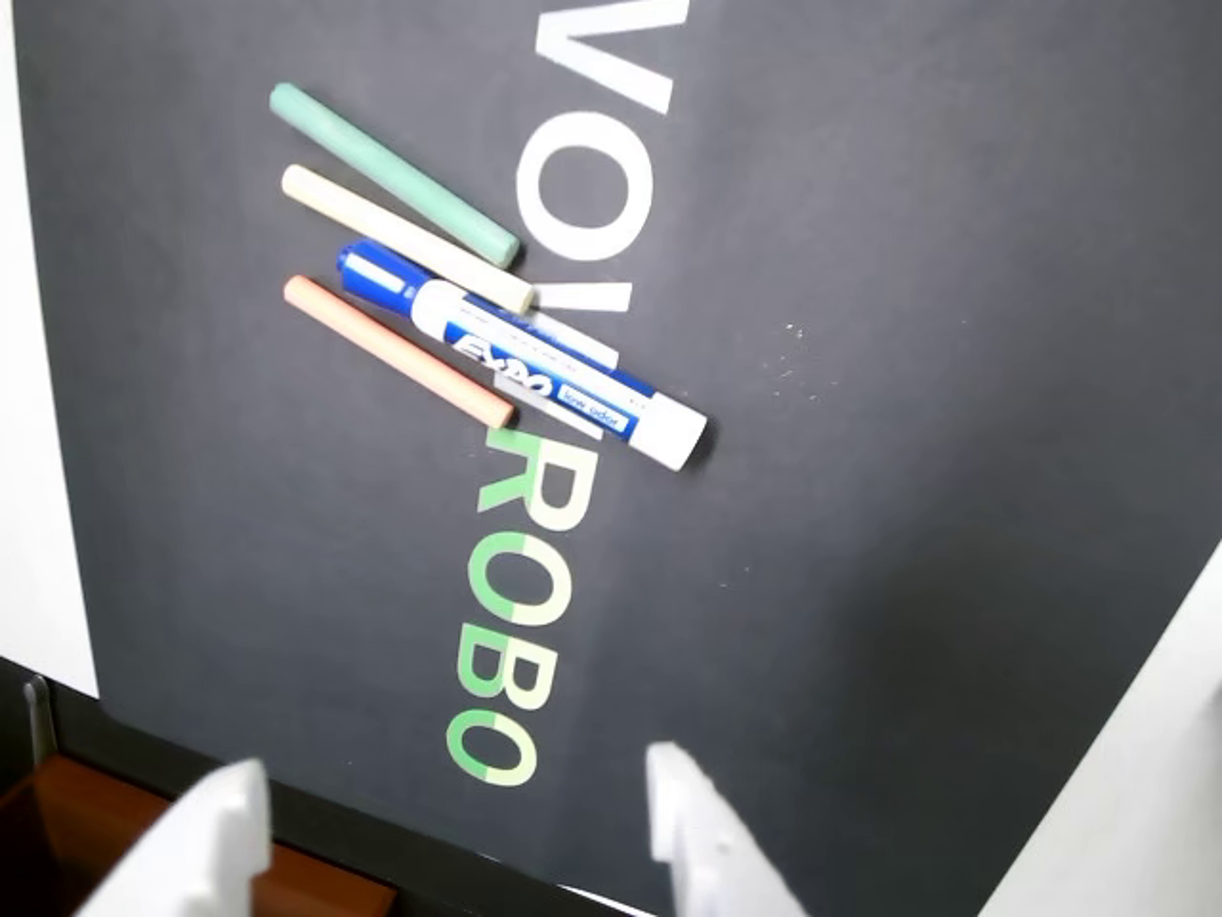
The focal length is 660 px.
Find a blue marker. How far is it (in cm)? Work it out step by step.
Position in the image: (659, 428)
Edges: (343, 254), (693, 445)
Size in pixels = sqrt((693 - 343)**2 + (445 - 254)**2) = 399 px
Physical size ~ 11.6 cm
Depth = focal length * physical size / size in pixels = 660 * 11.6 / 399 = 19.2 cm
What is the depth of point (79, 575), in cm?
29.5
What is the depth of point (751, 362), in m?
0.196
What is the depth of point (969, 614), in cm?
21.0
